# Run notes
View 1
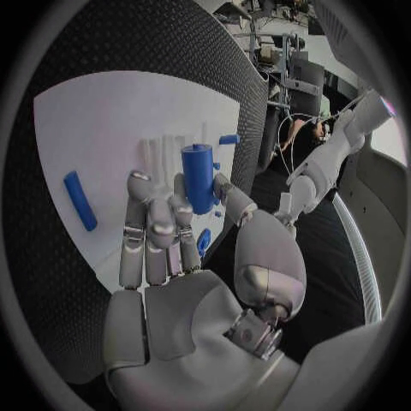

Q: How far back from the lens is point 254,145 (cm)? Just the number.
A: 49.4
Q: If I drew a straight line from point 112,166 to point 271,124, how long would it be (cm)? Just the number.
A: 144.7
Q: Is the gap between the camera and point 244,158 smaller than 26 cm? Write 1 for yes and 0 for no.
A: 0
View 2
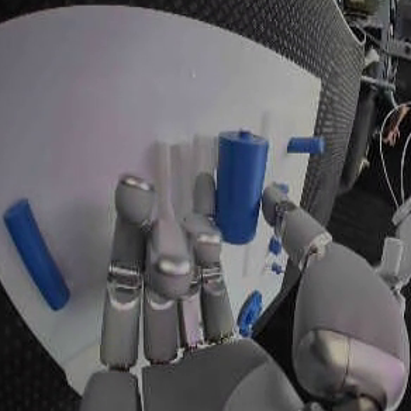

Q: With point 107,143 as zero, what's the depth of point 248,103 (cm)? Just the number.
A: 6.1
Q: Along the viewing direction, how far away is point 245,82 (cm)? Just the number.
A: 15.2
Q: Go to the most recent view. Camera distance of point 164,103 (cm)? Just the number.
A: 11.6
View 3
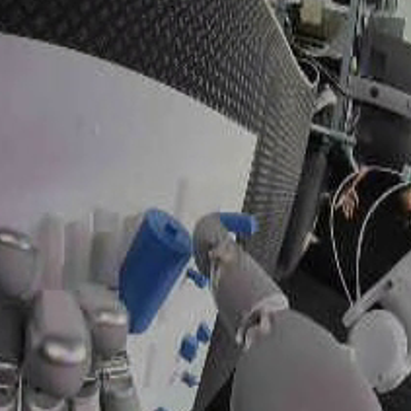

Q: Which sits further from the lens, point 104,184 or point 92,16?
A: point 104,184
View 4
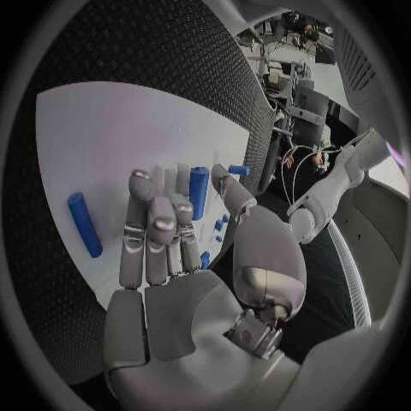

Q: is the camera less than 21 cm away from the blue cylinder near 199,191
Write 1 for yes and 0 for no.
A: 1
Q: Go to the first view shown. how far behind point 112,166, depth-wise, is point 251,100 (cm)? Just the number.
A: 22.0
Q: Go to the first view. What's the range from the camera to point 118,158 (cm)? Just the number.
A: 10.3
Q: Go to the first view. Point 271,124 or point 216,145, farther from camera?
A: point 271,124
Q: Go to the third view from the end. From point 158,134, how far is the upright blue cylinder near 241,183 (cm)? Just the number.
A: 5.9
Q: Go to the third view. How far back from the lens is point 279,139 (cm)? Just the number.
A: 44.7
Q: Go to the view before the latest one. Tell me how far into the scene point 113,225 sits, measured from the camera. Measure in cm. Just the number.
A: 15.6
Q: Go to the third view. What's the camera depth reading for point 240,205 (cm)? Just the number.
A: 34.1
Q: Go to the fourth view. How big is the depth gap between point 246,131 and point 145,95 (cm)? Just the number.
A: 19.2
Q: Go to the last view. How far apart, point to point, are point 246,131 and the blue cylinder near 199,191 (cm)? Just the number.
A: 22.6
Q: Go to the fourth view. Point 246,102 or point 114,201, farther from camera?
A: point 246,102
